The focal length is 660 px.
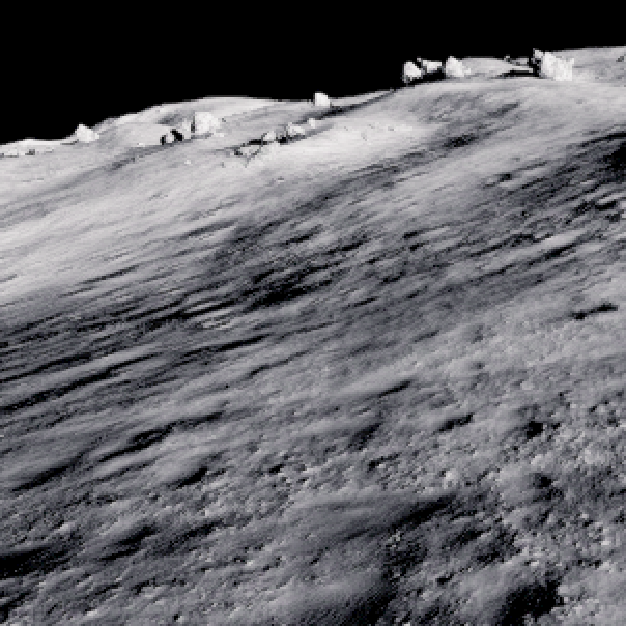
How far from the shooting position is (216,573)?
5628 mm

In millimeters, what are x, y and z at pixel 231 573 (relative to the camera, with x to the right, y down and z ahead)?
(-681, 2216, 5587)

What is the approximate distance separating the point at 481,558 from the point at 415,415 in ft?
12.7

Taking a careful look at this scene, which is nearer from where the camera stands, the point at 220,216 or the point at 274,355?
the point at 274,355

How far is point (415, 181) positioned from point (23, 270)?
17.6 meters

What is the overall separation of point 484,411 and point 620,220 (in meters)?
12.2

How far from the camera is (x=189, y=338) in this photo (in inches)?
637

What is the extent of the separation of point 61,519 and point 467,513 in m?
4.45

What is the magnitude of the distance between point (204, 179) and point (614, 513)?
38.3 m

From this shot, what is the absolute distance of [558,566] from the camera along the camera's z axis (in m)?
4.68

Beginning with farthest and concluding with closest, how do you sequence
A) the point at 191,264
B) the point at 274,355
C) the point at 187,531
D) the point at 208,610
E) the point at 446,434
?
the point at 191,264 → the point at 274,355 → the point at 446,434 → the point at 187,531 → the point at 208,610

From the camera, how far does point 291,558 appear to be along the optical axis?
224 inches

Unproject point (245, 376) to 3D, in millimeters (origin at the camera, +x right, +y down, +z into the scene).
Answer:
(-1129, 1177, 12189)

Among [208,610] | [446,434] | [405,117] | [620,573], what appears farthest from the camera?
[405,117]

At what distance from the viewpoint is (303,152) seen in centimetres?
4391

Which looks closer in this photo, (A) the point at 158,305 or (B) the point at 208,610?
(B) the point at 208,610

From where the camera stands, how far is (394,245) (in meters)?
22.1

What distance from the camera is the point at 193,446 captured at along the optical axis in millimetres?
9142

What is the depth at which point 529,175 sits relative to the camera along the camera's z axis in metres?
27.8

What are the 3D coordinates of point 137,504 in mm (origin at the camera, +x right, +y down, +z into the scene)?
(-1898, 2159, 7601)

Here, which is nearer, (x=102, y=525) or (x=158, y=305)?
(x=102, y=525)

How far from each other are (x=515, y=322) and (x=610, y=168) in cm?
1542

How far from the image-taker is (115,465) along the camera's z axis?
8.96 meters
